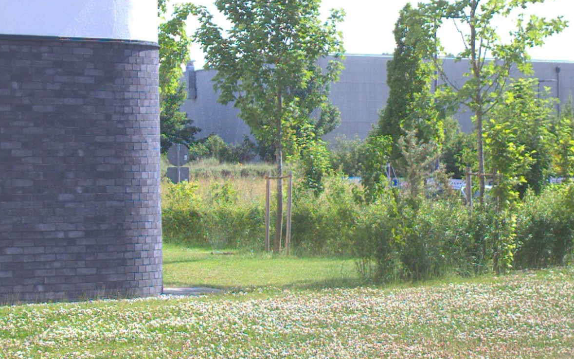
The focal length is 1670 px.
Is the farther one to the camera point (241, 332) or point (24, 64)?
point (24, 64)

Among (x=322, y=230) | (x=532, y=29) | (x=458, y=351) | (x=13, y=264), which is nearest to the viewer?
(x=458, y=351)

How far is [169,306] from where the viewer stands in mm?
17159

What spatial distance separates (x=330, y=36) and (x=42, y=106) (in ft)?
35.3

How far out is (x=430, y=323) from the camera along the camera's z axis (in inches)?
563

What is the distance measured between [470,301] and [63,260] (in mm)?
4596

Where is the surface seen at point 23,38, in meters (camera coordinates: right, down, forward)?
(-2.83, -1.51, 17.86)

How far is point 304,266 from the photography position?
80.0 feet

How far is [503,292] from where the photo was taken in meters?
17.6

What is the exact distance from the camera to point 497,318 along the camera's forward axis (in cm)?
1453

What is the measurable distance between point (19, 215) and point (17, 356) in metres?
5.59

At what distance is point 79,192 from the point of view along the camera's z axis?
716 inches

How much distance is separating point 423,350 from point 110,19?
731 centimetres

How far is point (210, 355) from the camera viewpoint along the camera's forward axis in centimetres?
1239

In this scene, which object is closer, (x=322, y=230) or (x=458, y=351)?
(x=458, y=351)

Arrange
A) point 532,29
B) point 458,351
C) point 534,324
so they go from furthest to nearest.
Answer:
point 532,29 → point 534,324 → point 458,351

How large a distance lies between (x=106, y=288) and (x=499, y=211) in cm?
573

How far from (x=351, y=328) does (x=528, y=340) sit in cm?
200

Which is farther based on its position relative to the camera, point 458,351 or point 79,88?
point 79,88

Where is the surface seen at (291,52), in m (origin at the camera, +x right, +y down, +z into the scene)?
(0.07, -2.09, 27.70)

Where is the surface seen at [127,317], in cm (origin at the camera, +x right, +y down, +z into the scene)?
(-148, 127, 1541)

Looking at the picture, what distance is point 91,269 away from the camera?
18.2m

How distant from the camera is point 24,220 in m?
17.8
